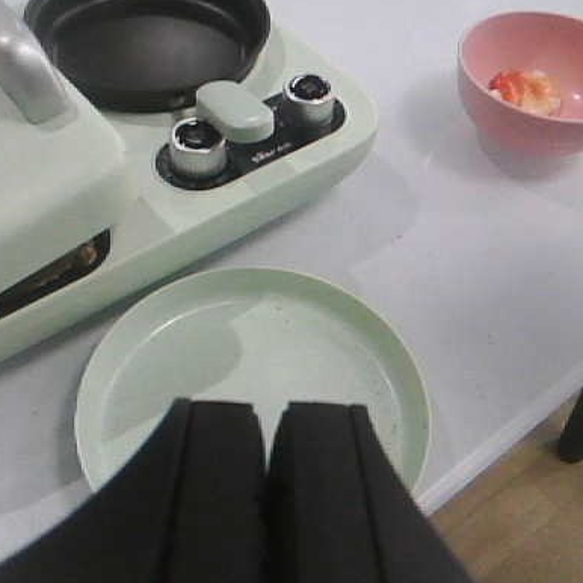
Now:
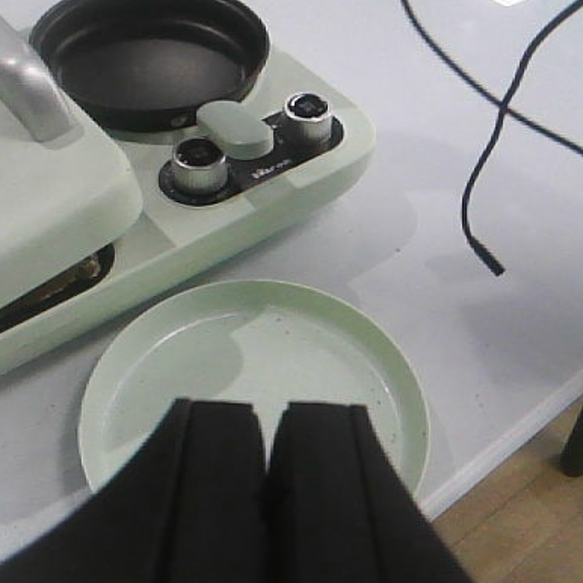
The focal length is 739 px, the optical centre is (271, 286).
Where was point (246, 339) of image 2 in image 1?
[245, 327]
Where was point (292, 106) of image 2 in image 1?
[293, 87]
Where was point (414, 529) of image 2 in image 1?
on the gripper
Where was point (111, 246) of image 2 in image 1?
[107, 232]
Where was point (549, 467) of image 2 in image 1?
[546, 453]
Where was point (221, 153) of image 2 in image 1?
[220, 136]
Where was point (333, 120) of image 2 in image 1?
[334, 101]
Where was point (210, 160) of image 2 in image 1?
[209, 144]
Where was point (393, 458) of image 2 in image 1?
[393, 454]
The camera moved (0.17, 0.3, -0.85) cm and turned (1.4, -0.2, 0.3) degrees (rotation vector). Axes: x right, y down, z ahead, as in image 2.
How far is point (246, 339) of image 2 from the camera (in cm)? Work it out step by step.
In image 1: (245, 327)
Lens distortion: small
Without the rotation = (245, 327) rotated by (-1.4, 0.2, -0.3) degrees = (248, 345)
Shift in y = 345 − 339 = 6 px, too small to triangulate
Estimated depth ≈ 44.7 cm
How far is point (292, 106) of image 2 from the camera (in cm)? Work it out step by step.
In image 1: (293, 87)
Lens distortion: small
Without the rotation = (293, 87) rotated by (-1.4, 0.2, -0.3) degrees = (294, 106)
Shift in x = 294 − 292 = 2 px, too small to triangulate
Estimated depth ≈ 47.8 cm
